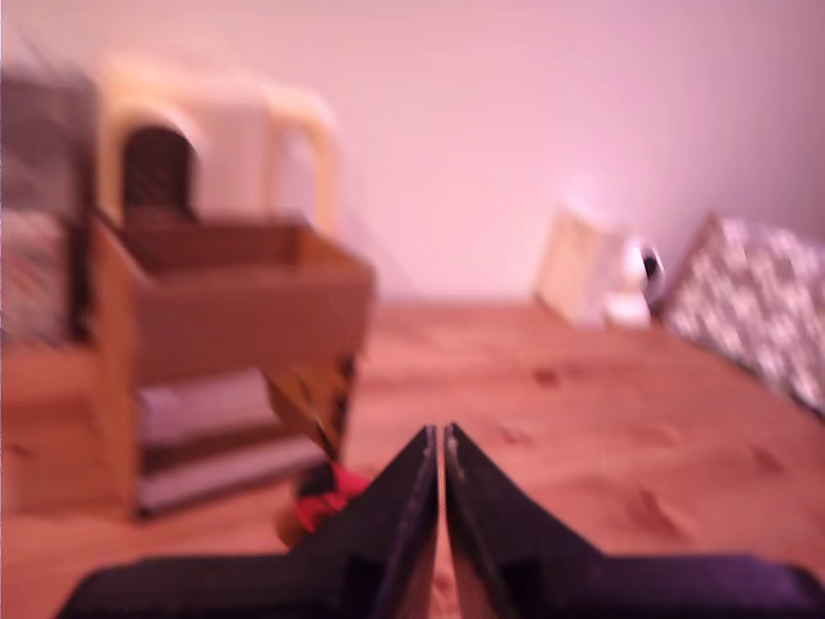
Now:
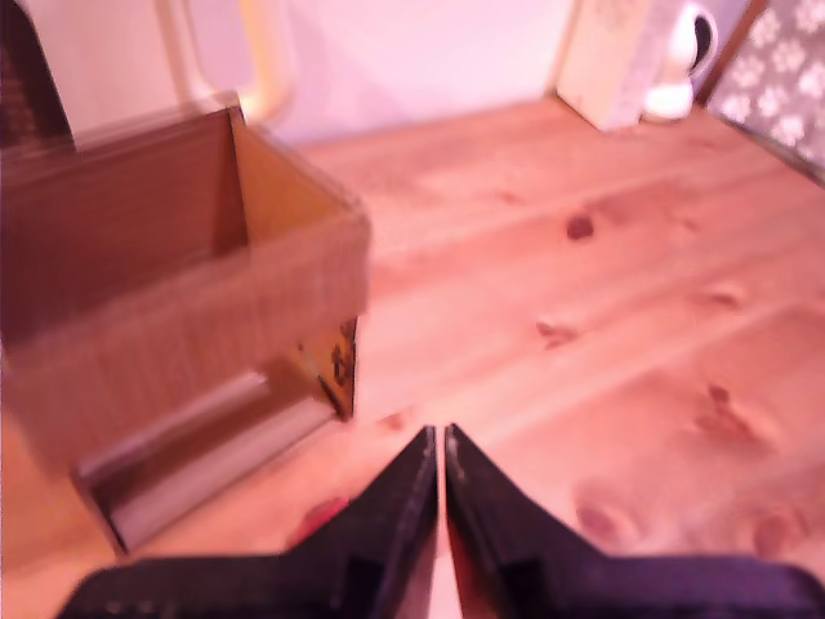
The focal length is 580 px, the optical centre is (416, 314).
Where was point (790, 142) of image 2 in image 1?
[732, 352]
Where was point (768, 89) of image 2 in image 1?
[711, 311]
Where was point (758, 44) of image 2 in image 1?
[698, 277]
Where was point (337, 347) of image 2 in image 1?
[335, 390]
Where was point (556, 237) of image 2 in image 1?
[525, 379]
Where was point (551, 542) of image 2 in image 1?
on the gripper
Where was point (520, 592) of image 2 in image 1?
on the gripper
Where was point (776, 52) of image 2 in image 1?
[713, 284]
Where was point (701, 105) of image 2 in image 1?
[657, 318]
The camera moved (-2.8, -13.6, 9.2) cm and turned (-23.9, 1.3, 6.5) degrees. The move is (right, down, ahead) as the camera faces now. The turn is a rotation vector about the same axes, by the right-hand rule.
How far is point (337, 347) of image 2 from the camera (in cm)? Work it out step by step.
Match in image 1: (335, 390)
Lens distortion: small
Corrected for the turn = (335, 390) rotated by (23.9, -1.3, -6.5) degrees = (314, 153)
Disparity in y = 153 - 347 = -194 px
Pixels from centre = 153 - 314 = -161 px
Depth = (focal length * move down - pixels from centre * move ahead) / disparity = (580 * (-13.6) - (-161) * 9.2) / (-194) = (-7888 - (-1481.2)) / (-194) = -6406.8 / (-194) = 33.0 cm
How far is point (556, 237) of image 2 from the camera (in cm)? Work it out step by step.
Match in image 1: (525, 379)
Lens distortion: small
Corrected for the turn = (525, 379) rotated by (23.9, -1.3, -6.5) degrees = (509, 119)
Disparity in y = 119 - 237 = -118 px
Pixels from centre = 119 - 314 = -195 px
Depth = (focal length * move down - pixels from centre * move ahead) / disparity = (580 * (-13.6) - (-195) * 9.2) / (-118) = (-7888 - (-1794)) / (-118) = -6094 / (-118) = 51.6 cm
